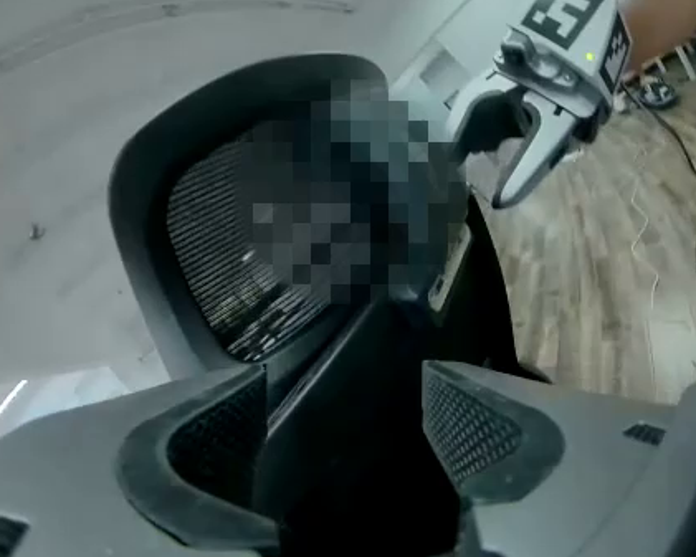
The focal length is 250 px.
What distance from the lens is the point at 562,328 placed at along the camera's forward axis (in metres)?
1.280

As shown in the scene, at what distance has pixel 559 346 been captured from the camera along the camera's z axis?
122.1 centimetres

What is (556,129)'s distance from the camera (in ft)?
0.443

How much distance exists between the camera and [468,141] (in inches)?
7.94

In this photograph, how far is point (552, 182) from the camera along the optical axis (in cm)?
242.1

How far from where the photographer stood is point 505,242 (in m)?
2.476

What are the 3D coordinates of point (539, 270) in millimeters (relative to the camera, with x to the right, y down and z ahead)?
(1586, -30, 1778)

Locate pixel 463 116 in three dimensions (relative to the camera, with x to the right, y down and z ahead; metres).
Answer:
(0.107, -0.145, 0.186)

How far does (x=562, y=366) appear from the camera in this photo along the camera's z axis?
1.122 meters

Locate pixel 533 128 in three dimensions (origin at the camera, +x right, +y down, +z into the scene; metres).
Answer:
(0.150, -0.116, 0.150)

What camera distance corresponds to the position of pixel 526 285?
1802 mm

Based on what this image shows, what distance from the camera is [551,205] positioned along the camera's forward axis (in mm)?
2200
